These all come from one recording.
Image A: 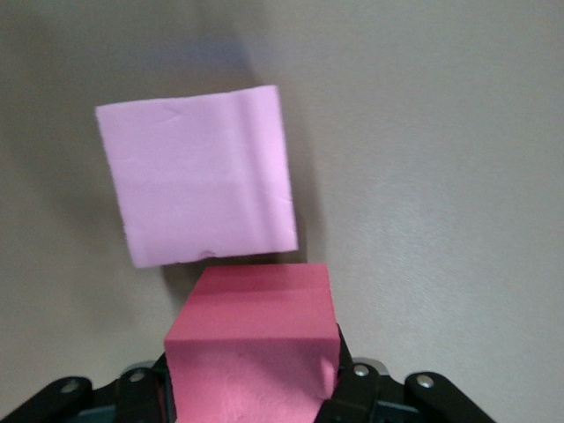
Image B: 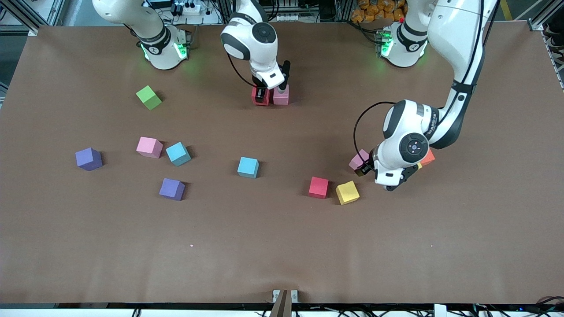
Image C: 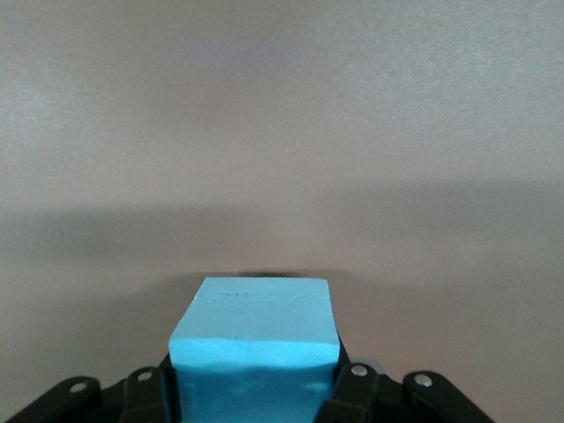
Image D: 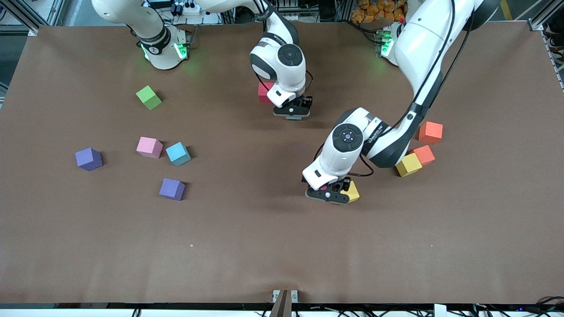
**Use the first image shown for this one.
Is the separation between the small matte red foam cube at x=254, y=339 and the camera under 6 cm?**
No

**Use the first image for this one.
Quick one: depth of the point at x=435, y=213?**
Approx. 18.1 cm

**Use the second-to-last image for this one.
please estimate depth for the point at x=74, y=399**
Approx. 9.9 cm

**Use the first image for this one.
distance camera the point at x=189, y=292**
Approx. 19.5 cm

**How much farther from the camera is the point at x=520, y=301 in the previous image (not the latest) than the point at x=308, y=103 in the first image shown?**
3.0 cm

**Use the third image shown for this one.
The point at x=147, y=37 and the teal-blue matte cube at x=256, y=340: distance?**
Approx. 16.2 cm

